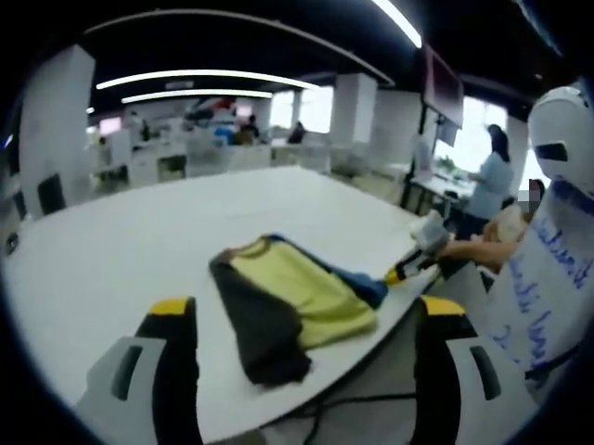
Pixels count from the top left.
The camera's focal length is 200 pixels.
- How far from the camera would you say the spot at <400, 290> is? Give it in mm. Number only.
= 415
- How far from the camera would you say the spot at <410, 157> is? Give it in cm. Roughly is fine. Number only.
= 445
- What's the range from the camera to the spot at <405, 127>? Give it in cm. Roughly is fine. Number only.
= 432
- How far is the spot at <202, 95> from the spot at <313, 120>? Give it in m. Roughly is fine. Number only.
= 4.00
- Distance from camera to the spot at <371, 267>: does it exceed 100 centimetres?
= nope
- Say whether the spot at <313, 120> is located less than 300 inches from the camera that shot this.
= yep
